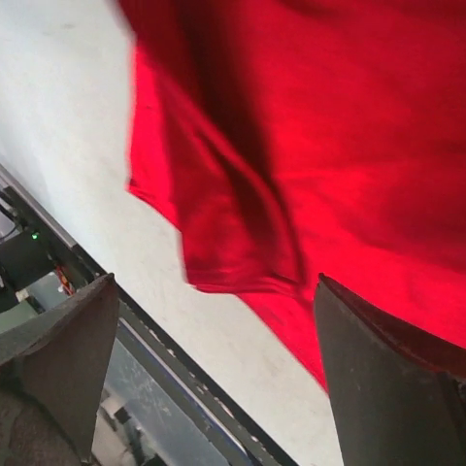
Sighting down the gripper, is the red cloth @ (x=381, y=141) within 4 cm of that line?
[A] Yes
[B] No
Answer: [B] No
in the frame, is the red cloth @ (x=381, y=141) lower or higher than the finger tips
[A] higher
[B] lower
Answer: [A] higher
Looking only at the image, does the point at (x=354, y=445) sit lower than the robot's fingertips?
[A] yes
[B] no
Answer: [A] yes
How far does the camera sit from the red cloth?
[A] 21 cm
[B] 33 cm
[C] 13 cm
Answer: [C] 13 cm
